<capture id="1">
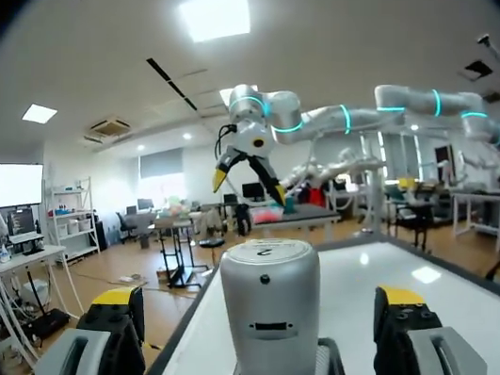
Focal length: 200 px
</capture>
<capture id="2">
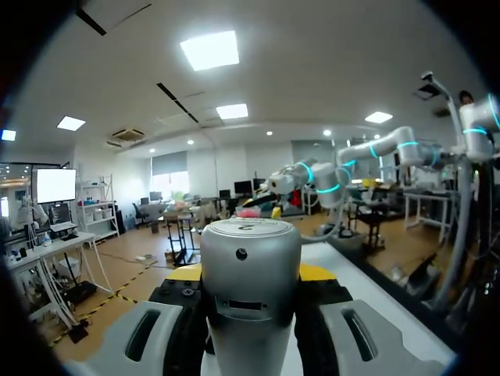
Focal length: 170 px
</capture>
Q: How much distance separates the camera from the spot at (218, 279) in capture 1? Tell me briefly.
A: Estimated at 0.49 m.
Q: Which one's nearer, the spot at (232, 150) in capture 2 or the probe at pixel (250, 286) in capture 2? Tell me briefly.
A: Should be the probe at pixel (250, 286) in capture 2.
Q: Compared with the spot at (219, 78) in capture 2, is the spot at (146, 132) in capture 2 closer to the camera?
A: No.
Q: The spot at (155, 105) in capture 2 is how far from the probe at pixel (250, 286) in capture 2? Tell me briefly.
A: ~3.19 m
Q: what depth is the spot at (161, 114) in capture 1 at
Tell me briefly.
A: Around 3.38 m.
